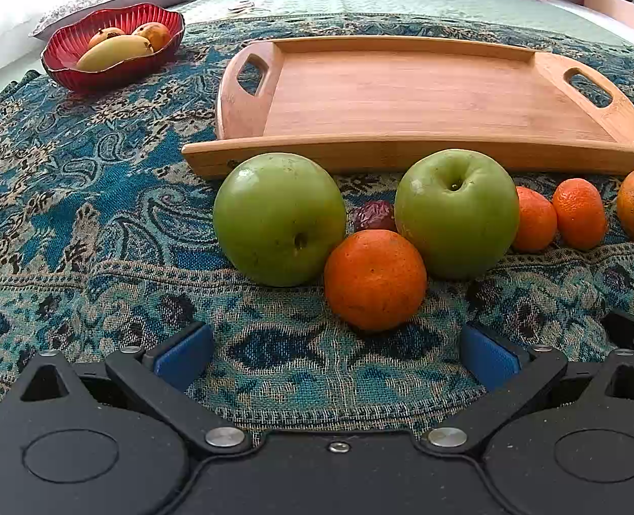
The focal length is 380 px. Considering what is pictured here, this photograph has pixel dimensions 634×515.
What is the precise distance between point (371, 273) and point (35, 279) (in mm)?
195

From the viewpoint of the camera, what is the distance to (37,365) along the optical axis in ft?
0.247

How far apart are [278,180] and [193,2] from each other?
1217 mm

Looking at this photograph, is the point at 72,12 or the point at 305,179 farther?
the point at 72,12

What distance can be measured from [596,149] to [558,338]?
152 millimetres

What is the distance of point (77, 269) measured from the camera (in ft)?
0.598

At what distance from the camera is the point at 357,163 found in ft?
0.721

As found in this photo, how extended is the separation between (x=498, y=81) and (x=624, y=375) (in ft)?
1.124

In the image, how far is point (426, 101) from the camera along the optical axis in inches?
11.20

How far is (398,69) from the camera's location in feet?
1.115

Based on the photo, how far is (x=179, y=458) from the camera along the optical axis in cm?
5.4

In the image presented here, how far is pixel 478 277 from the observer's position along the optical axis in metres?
0.162

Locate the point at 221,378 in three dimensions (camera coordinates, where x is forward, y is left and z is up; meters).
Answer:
(0.139, 0.037, -0.047)

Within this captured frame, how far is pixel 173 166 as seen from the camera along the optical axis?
0.808ft

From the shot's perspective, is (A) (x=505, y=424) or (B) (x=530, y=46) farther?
(B) (x=530, y=46)

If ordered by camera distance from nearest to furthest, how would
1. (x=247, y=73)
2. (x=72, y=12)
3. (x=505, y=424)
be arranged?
(x=505, y=424) → (x=247, y=73) → (x=72, y=12)

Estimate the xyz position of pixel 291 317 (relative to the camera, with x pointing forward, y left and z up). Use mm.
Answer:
(157, 11, -25)

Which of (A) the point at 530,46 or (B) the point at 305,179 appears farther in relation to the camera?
(A) the point at 530,46

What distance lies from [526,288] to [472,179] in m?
0.060

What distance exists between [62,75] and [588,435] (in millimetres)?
554

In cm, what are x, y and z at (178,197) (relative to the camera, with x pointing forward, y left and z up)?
(22.1, 8.5, 3.6)

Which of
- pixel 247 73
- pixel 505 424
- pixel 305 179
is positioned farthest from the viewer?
pixel 247 73

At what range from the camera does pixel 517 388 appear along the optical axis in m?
0.072
